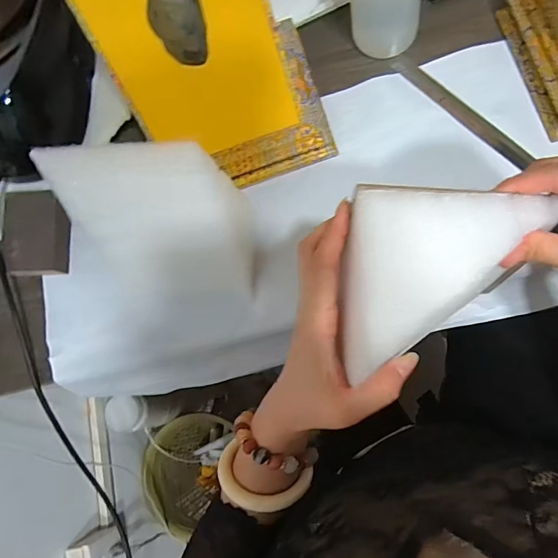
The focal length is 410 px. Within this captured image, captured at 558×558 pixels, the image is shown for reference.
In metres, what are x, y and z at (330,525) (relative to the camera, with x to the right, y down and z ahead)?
(0.037, 0.170, 0.268)

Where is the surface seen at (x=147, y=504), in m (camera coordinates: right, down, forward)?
(-0.275, 0.494, 0.903)

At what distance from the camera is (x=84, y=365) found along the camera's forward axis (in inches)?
20.68

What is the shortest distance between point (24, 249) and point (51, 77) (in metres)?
0.205

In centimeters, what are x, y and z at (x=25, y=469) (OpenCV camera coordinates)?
(-37.7, 29.6, 66.4)

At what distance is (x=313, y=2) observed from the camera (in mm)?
525

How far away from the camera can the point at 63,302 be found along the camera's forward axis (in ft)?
1.750

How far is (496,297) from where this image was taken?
460 millimetres

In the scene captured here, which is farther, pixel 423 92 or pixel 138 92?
pixel 423 92

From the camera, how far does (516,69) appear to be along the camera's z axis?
17.68 inches

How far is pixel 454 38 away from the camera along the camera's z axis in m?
0.477

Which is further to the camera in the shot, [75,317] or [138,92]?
[75,317]

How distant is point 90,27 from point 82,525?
761mm

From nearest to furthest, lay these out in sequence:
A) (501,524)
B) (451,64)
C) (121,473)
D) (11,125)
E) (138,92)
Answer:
(501,524) → (138,92) → (451,64) → (11,125) → (121,473)

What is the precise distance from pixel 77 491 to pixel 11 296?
1.370ft

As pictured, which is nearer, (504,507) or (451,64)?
(504,507)

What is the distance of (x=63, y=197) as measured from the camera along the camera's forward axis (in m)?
0.401

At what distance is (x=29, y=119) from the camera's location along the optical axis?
0.531 m

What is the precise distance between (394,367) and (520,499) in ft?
0.402

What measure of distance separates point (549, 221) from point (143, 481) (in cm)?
94.5

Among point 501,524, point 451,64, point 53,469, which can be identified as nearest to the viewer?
point 501,524

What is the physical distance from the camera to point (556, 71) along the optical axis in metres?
0.407

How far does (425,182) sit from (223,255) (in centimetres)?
24.0
